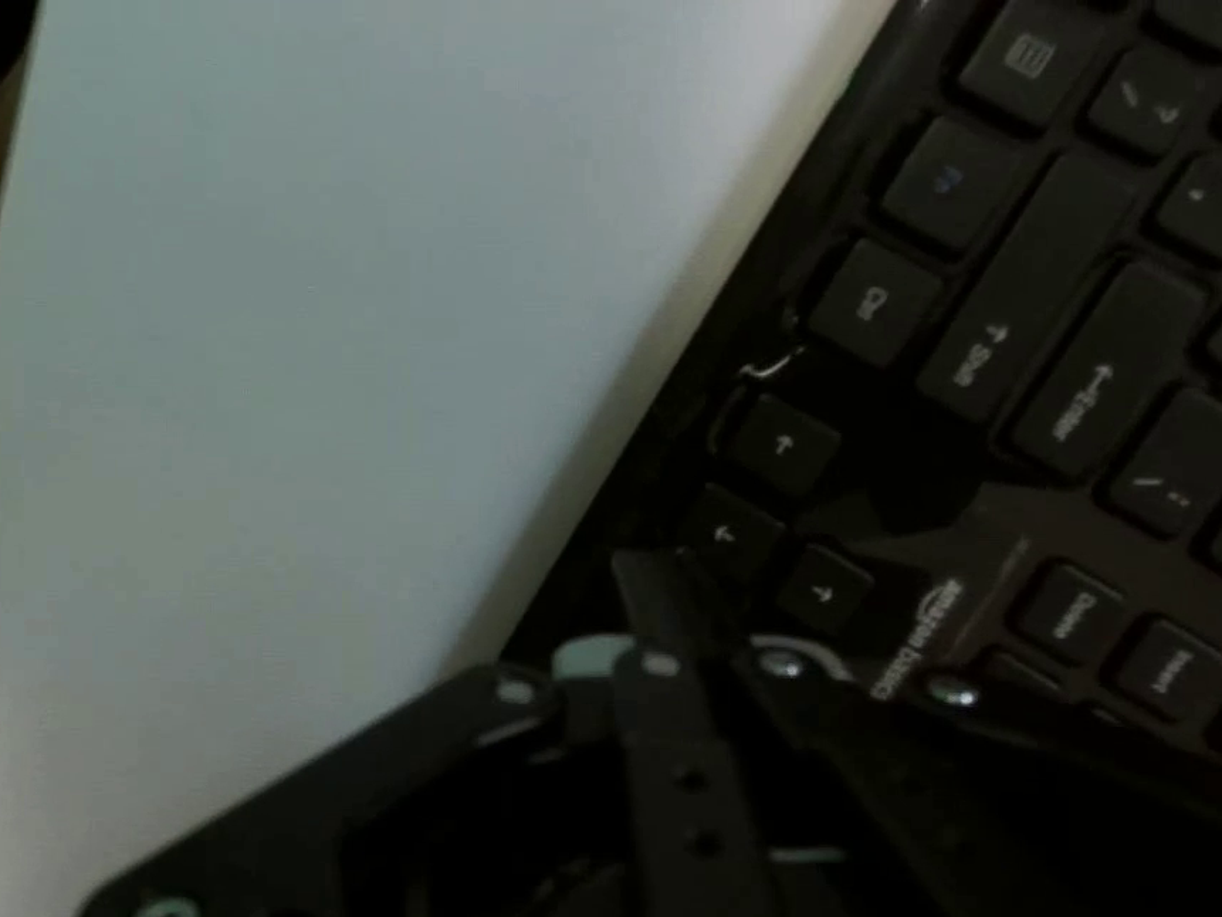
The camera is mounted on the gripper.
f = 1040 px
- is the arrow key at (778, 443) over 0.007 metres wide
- yes
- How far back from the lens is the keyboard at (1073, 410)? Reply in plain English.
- Approximately 0.181 metres.
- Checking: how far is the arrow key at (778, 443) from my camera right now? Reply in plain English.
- Looks like 0.190 metres.
